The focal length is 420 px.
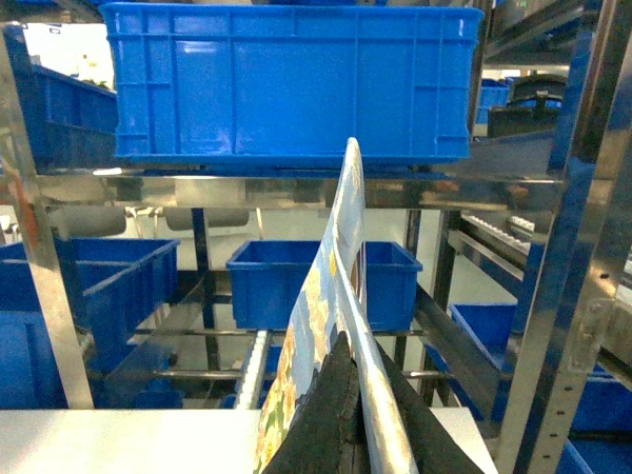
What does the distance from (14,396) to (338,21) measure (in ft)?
2.42

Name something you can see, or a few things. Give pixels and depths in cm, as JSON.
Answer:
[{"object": "blue bin", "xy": [289, 80], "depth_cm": 46.4}, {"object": "conveyor rollers", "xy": [253, 370], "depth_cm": 83.9}]

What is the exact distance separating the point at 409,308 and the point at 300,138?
0.70 m

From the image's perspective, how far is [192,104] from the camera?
18.47 inches

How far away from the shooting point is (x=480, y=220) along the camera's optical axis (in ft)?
4.03

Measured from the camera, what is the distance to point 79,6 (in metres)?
0.96

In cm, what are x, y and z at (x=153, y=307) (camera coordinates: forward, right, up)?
(112.0, -43.3, -18.7)

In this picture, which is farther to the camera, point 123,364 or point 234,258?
point 234,258

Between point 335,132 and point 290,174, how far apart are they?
2.84 inches

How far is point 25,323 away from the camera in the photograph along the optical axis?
2.110ft

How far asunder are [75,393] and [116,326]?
29.9 centimetres

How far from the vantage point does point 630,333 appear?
56.7 centimetres

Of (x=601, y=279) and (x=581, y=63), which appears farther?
(x=601, y=279)

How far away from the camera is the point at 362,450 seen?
76 millimetres

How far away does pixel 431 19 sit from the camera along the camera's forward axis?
1.479 ft

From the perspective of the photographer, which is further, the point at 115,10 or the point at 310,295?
the point at 115,10

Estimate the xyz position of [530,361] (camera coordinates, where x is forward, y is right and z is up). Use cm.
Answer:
(59.3, 30.5, -17.8)

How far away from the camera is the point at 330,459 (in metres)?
0.06
